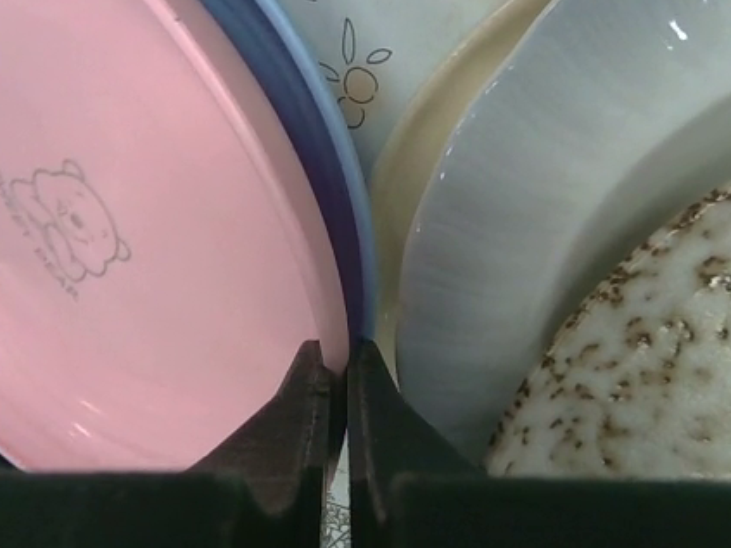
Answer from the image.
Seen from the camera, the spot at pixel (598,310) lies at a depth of 12.7 centimeters.
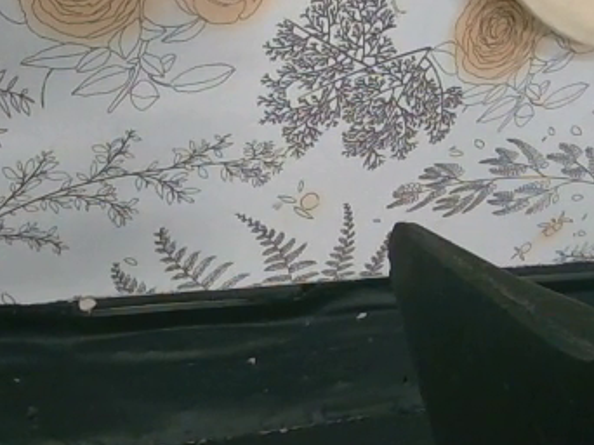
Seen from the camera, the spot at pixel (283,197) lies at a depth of 24.6 centimeters.
